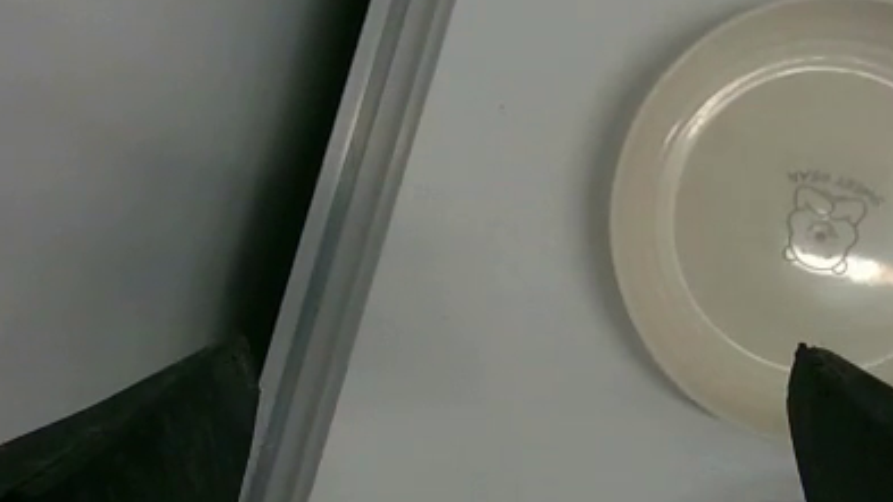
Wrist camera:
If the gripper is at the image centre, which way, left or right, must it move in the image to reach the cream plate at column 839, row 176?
Right
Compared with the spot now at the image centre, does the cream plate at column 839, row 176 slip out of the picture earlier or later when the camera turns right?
Later
